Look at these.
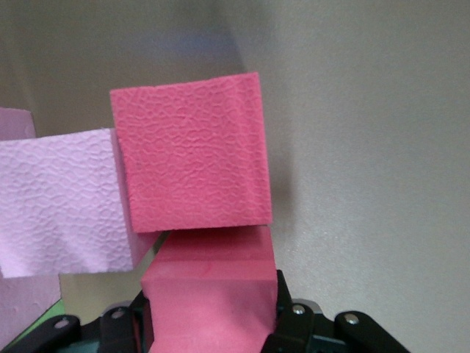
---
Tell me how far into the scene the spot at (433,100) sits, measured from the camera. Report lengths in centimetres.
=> 16.1 centimeters
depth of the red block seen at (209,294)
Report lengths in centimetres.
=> 11.9 centimeters
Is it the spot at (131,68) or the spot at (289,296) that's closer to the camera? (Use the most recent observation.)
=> the spot at (289,296)
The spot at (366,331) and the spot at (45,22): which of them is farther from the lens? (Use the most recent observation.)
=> the spot at (45,22)
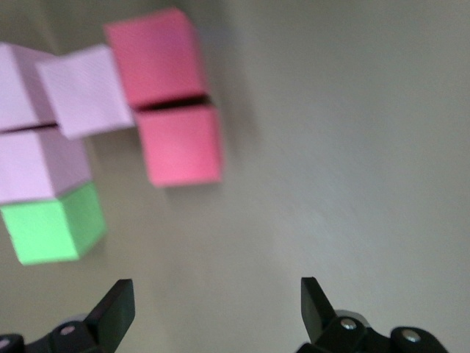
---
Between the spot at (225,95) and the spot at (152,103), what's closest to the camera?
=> the spot at (152,103)
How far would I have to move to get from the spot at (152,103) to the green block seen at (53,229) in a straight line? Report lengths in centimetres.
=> 15.7 centimeters
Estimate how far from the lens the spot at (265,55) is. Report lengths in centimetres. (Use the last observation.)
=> 26.7 centimeters
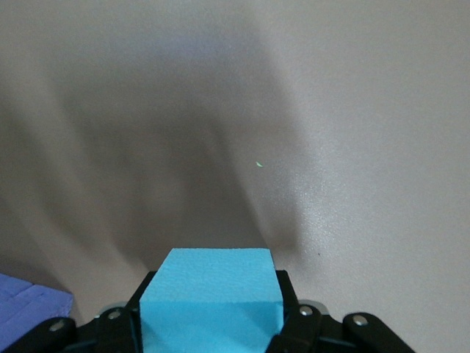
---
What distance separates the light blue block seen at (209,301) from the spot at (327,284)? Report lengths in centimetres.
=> 8.9 centimeters
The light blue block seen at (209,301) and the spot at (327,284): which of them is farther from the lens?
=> the spot at (327,284)
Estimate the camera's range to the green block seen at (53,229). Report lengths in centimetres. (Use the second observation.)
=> 26.8 centimeters
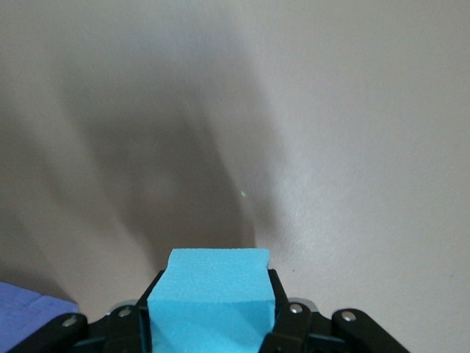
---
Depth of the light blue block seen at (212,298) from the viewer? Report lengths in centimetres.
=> 11.9 centimeters
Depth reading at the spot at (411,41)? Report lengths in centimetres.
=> 18.0 centimeters
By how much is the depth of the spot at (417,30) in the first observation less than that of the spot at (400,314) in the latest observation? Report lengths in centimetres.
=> 4.6 centimeters
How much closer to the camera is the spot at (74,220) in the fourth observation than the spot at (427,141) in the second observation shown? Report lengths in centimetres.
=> 8.7 centimeters
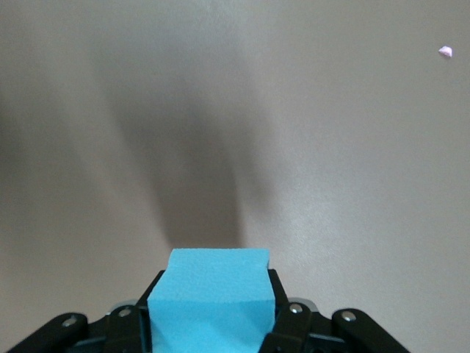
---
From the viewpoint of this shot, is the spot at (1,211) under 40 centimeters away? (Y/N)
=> Y
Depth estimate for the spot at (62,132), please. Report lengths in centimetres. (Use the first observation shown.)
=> 17.7 centimeters
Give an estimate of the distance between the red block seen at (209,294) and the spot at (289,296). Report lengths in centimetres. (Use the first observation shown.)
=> 3.5 centimeters
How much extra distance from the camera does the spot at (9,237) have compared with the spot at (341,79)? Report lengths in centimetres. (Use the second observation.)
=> 6.8 centimeters
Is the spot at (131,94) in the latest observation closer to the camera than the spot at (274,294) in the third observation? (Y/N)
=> N
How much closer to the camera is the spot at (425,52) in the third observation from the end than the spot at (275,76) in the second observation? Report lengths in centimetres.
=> 11.9 centimeters
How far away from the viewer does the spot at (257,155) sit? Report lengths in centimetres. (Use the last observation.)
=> 24.9 centimeters
